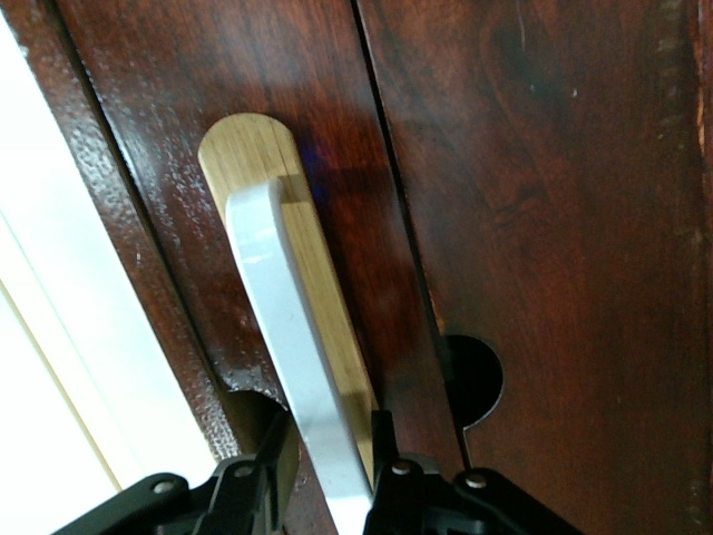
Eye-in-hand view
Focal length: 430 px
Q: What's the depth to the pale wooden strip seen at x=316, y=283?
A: 14.3 centimeters.
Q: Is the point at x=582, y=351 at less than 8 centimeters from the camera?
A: No.
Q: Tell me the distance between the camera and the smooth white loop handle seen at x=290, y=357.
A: 12.1 centimeters.
